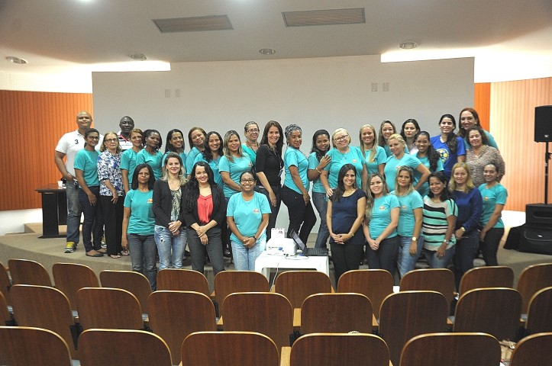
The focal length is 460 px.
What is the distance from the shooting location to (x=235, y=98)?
754 centimetres

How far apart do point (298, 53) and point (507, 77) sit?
3.89 meters

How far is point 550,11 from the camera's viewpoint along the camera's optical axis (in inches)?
207

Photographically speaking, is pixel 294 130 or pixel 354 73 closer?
pixel 294 130

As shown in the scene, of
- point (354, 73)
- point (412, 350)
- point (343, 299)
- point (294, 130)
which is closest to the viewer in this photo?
point (412, 350)

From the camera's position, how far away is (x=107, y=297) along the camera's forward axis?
106 inches

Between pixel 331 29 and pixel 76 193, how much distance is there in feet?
12.4

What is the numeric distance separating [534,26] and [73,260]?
246 inches

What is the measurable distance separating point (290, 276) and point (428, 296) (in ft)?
3.32

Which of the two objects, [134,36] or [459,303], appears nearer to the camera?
[459,303]

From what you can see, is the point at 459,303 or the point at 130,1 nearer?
the point at 459,303

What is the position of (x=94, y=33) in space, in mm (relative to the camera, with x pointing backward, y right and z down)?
(-6082, -2378, -1953)

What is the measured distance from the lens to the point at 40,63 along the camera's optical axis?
785 cm

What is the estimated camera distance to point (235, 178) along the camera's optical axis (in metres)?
4.84

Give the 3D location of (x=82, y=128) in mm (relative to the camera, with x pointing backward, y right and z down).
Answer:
(-5812, -2416, -683)

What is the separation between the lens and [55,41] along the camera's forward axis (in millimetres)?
6465

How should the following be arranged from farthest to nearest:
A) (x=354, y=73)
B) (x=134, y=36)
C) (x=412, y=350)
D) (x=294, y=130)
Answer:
(x=354, y=73)
(x=134, y=36)
(x=294, y=130)
(x=412, y=350)

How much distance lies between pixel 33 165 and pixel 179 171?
591 cm

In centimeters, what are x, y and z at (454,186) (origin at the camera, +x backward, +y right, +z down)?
(-439, 169, 3)

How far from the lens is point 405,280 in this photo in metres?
3.24

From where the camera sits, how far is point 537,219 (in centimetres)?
523

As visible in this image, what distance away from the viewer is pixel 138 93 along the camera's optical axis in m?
7.73

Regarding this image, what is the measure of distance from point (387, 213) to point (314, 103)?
11.7ft
